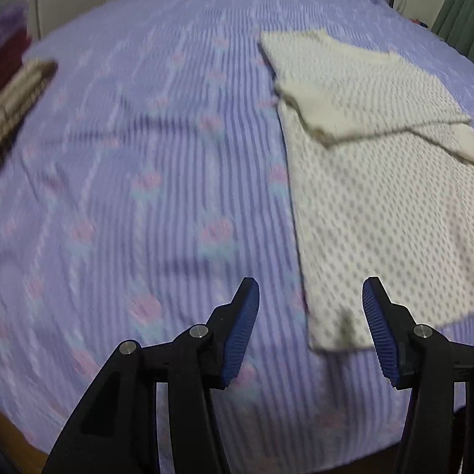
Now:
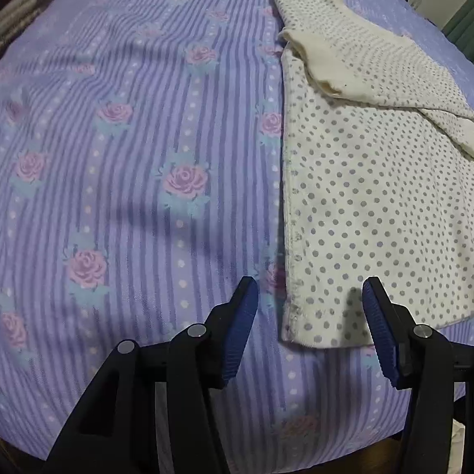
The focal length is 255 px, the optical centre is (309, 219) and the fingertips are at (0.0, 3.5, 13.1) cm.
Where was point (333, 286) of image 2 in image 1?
[345, 299]
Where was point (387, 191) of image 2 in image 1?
[384, 214]
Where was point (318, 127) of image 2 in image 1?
[317, 168]
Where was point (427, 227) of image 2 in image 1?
[425, 238]
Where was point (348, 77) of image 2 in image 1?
[338, 117]
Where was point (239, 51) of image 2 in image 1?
[241, 110]
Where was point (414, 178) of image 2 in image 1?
[410, 196]
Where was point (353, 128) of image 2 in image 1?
[348, 164]
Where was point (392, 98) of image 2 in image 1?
[382, 127]
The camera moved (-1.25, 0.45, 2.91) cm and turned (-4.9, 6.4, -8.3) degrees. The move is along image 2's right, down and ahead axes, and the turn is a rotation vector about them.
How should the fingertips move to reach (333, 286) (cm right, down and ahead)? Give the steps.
Match in image 1: (345, 299)
Lens distortion: small
With the camera's turn undone = (345, 299) rotated by (4.9, -6.4, 8.3) degrees = (306, 277)
Parallax in x = 306 - 333 = -27 px
Pixels from centre = 306 - 309 = -3 px
Depth = (focal length · move right - pixels from centre · move ahead) / parallax = (255 · (-1.25) - (-3) · 2.91) / (-27) = (-318.75 - (-8.73)) / (-27) = -310.02 / (-27) = 11.5 cm
Right of the camera = (x - centre x) · depth / focal length = (333 - 309) · 11.5 / 255 = 1.1 cm
Down from the camera = (y - centre y) · depth / focal length = (286 - 219) · 11.5 / 255 = 3.0 cm
From the fingertips = (right, down, depth) - fingertips = (1.1, 3.0, 11.5) - (0.0, 3.5, 13.1) = (1.1, -0.5, -1.6) cm
Between the fingers? yes
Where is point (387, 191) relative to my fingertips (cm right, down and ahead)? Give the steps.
Match in image 1: (384, 214)
Lens distortion: small
With the camera's turn undone = (384, 214) rotated by (4.9, -6.4, 8.3) degrees = (356, 201)
Parallax in x = 356 - 387 = -31 px
Pixels from centre = 356 - 309 = 47 px
Depth = (focal length · move right - pixels from centre · move ahead) / parallax = (255 · (-1.25) - 47 · 2.91) / (-31) = (-318.75 - 136.77) / (-31) = -455.52 / (-31) = 14.7 cm
Right of the camera ≈ 4.7 cm
Down from the camera ≈ -1.6 cm
From the fingertips = (right, down, depth) - fingertips = (4.7, -1.6, 14.7) - (0.0, 3.5, 13.1) = (4.7, -5.1, 1.6) cm
Between the fingers? no
